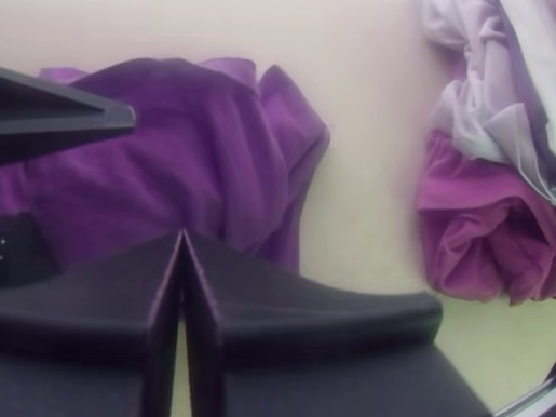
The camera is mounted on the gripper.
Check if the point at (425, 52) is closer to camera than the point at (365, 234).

No

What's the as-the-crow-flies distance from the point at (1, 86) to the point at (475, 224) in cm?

26.1 cm

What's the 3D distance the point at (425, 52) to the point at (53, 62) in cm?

40.1 cm

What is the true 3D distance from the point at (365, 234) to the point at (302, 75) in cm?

15.1 cm

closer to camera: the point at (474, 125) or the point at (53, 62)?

The point at (474, 125)

